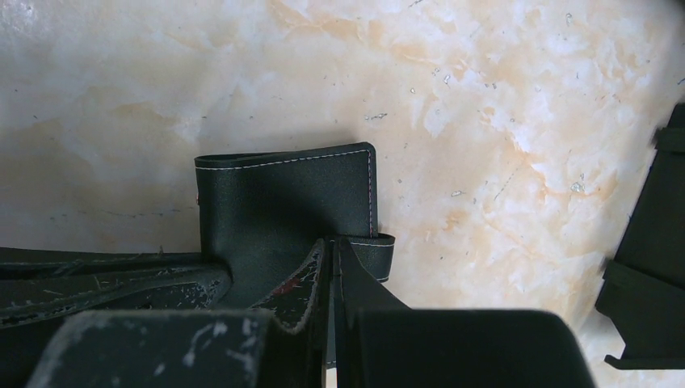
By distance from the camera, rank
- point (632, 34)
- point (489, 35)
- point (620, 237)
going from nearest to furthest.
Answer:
point (489, 35)
point (632, 34)
point (620, 237)

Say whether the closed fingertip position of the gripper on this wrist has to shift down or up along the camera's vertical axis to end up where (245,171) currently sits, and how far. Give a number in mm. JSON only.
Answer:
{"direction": "up", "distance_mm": 30}

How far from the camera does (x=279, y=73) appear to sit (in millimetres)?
145

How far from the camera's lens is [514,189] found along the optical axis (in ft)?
0.647

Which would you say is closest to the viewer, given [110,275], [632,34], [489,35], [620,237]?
[110,275]

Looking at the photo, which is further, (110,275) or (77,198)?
(77,198)

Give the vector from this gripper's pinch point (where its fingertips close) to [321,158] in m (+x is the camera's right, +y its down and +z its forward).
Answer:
(-0.005, -0.037, 0.001)

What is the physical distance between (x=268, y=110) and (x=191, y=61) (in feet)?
0.112

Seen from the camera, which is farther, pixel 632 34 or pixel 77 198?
pixel 632 34

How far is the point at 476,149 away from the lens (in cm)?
18.3

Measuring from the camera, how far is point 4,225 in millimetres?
129

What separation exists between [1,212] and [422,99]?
0.177 m

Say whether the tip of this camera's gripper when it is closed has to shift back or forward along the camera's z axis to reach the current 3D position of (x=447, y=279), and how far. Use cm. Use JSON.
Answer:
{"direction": "forward", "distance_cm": 5.0}

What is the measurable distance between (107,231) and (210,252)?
41 millimetres

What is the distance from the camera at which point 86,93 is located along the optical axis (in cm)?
12.6

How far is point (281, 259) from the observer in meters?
0.158

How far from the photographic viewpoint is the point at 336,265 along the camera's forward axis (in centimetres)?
11.2

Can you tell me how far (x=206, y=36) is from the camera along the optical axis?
134mm

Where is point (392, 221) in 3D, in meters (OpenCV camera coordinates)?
(0.026, 0.013, 0.178)

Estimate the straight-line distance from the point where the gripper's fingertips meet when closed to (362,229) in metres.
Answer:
0.021

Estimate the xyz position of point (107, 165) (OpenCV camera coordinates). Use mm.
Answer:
(-91, -12, 134)

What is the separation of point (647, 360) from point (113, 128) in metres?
0.306

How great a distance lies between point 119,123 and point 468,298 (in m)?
0.197

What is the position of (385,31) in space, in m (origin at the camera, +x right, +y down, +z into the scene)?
(0.019, -0.073, 0.154)

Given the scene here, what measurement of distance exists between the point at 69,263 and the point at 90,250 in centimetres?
4.1

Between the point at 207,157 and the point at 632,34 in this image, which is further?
the point at 632,34

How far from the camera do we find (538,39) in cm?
17.8
